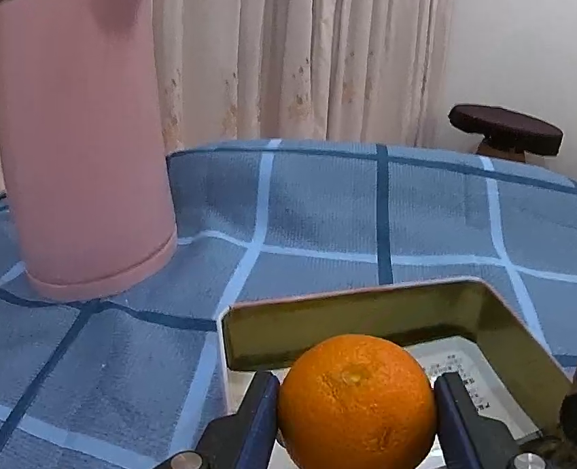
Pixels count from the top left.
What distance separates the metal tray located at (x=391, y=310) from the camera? 0.224 m
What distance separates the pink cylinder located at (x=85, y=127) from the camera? 0.240 m
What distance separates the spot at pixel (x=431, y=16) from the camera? 2.003 m
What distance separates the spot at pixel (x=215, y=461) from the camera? 0.077 m
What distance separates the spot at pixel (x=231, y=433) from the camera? 0.087 m
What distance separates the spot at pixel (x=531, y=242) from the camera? 0.329 m
